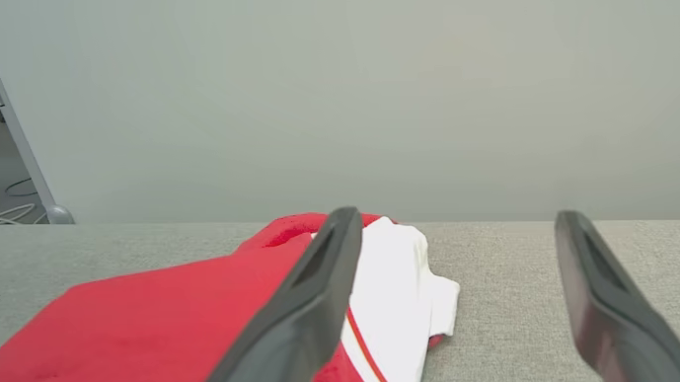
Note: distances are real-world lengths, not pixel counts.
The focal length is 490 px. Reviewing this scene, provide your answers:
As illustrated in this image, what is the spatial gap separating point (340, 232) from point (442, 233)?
34.7 cm

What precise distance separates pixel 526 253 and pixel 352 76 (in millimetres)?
344

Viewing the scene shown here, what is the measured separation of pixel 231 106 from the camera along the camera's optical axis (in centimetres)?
71.1

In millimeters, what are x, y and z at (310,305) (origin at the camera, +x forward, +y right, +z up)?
(85, -5, -19)

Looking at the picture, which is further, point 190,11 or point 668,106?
point 190,11

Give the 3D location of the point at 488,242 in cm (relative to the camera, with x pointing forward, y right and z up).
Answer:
(40.9, 12.9, -4.6)

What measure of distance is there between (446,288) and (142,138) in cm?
61.4

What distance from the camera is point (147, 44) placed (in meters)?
0.71

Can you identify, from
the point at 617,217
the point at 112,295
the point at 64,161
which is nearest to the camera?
the point at 112,295

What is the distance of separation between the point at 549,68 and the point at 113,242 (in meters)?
0.49

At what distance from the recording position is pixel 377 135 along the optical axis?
0.65 m

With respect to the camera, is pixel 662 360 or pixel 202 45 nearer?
pixel 662 360

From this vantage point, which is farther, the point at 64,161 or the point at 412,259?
the point at 64,161

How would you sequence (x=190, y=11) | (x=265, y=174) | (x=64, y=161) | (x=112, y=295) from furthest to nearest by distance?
(x=64, y=161)
(x=265, y=174)
(x=190, y=11)
(x=112, y=295)

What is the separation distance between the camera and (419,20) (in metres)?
0.56

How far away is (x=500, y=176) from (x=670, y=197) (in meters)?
0.22

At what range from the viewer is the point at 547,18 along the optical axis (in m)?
0.51

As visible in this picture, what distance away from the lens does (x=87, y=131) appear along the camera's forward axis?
825 millimetres

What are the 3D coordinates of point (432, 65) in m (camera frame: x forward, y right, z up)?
(0.582, 0.114, 0.155)

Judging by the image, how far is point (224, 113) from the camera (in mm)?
720

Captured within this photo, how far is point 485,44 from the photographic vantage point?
0.55 metres

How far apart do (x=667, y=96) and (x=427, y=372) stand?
1.475 feet

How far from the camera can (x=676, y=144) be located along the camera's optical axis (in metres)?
0.52
